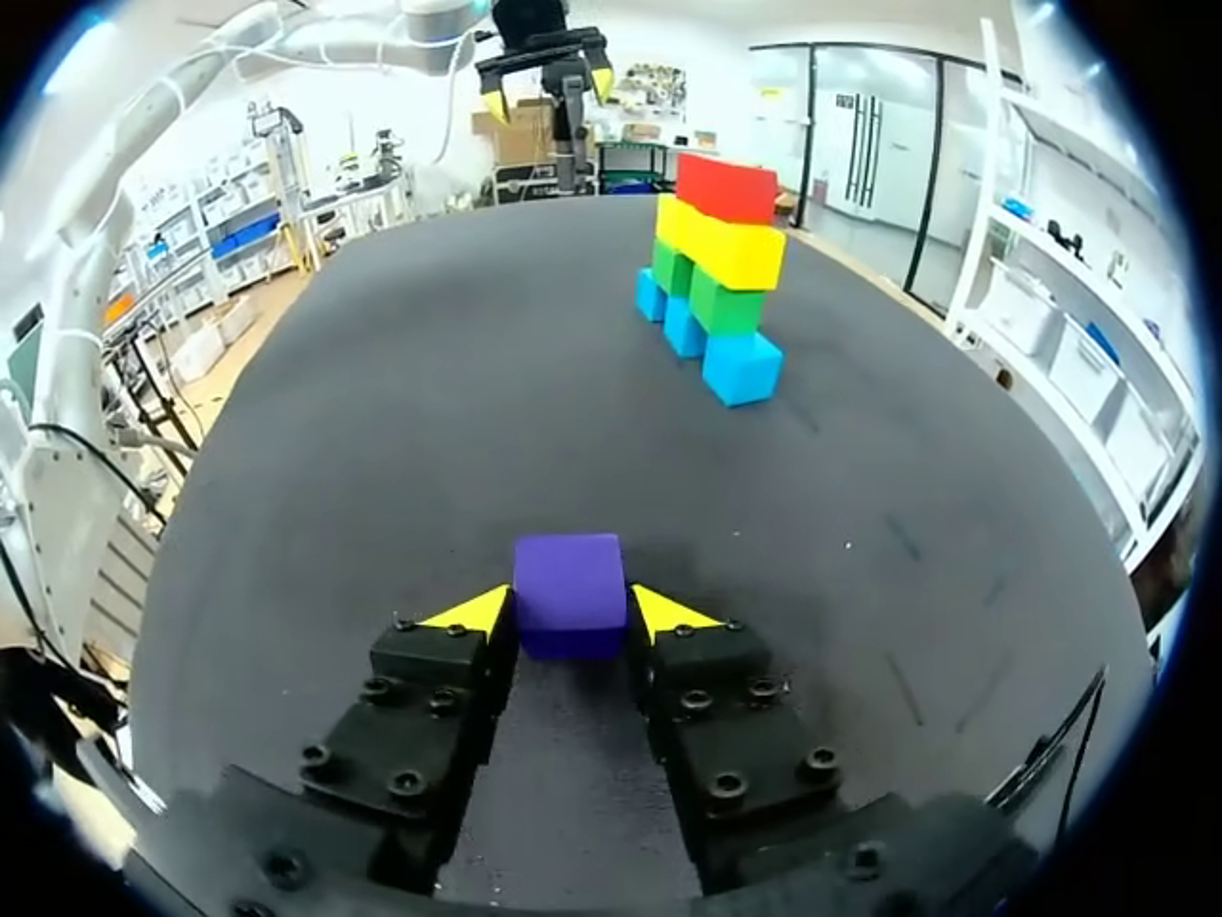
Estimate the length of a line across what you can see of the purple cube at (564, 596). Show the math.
Physical size ≈ 2.7 cm
Edge pixels: (516, 598), (625, 595)
Apparent size = √((625 − 516)² + (598 − 595)²) = 109 px
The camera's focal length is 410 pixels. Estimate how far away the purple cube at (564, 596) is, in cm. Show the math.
Distance from the camera = focal length × physical size / apparent size = 410 × 2.7 / 109 = 10.2 cm
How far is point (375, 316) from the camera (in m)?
0.297
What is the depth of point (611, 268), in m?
0.345
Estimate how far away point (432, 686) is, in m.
0.065
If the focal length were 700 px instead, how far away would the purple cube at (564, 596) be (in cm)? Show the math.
Distance from the camera = focal length × physical size / apparent size = 700 × 2.7 / 109 = 17.3 cm
